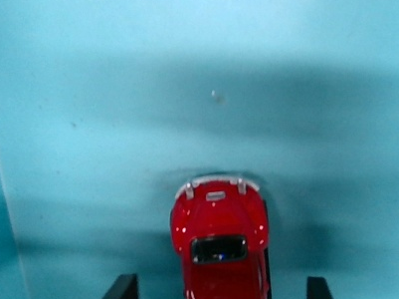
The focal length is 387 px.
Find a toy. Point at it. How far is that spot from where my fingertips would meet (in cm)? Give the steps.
Where the fingertips would meet: pixel (224, 294), depth ≈ 16.4 cm
Toy: pixel (224, 277), depth ≈ 17.7 cm
Ahead = object depth - fingertip depth = 17.7 - 16.4 = 1.3 cm
Right of the fingertips ≈ -0.1 cm
Down from the fingertips ≈ -0.3 cm
Distance = sqrt(ahead^2 + right^2 + down^2) = sqrt(1.3^2 + (-0.1)^2 + (-0.3)^2) = 1.3 cm
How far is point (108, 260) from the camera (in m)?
0.208
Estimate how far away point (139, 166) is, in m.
0.191
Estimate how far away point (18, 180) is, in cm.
19.1
